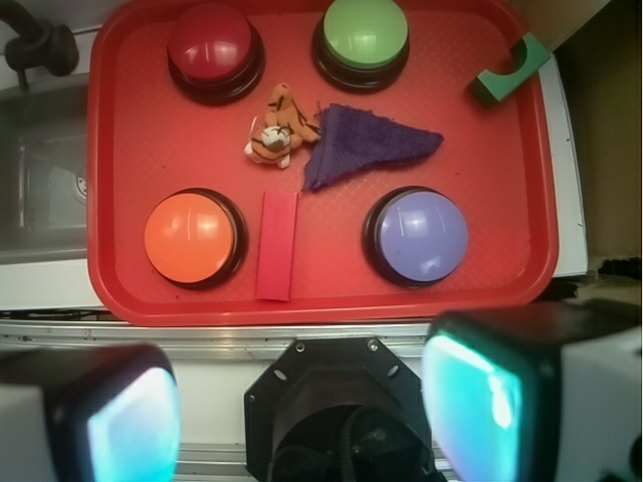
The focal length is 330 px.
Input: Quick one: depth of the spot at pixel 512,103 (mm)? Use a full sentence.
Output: The camera sees the spot at pixel 512,103 at a depth of 303 millimeters.
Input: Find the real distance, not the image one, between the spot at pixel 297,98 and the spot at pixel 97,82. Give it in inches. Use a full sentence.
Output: The spot at pixel 97,82 lies at a distance from the spot at pixel 297,98 of about 7.6 inches.
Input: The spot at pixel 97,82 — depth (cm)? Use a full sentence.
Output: The camera sees the spot at pixel 97,82 at a depth of 30.0 centimeters.
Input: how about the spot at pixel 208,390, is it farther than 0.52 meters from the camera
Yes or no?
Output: no
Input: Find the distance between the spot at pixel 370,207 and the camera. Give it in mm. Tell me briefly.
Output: The depth of the spot at pixel 370,207 is 295 millimeters.
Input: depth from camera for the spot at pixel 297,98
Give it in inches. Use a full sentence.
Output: Looking through the camera, the spot at pixel 297,98 is about 11.8 inches away.
